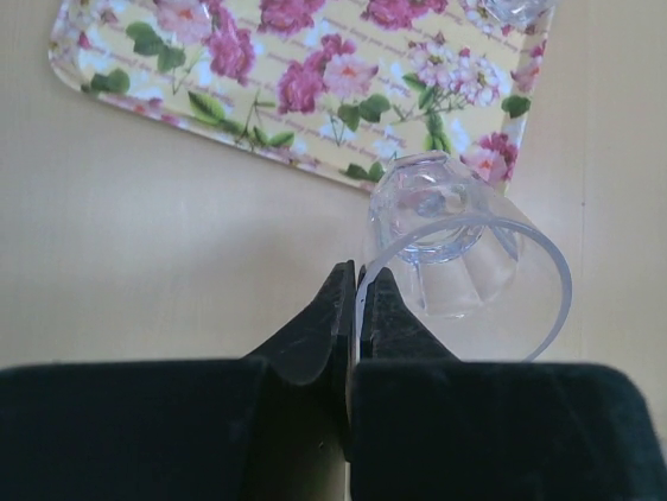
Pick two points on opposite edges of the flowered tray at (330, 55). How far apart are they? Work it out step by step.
Actual size ~ 31.6 cm
Opposite edges: (50, 59), (541, 59)
Apparent size = 541 - 50 = 491 px
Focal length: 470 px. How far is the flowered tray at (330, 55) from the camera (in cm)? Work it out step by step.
Depth = focal length * actual size / apparent size = 470 * 31.6 / 491 = 30.2 cm
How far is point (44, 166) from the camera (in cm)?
26.7
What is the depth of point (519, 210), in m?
0.320
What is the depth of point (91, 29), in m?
0.273
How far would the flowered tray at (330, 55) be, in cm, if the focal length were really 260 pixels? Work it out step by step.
Depth = focal length * actual size / apparent size = 260 * 31.6 / 491 = 16.7 cm
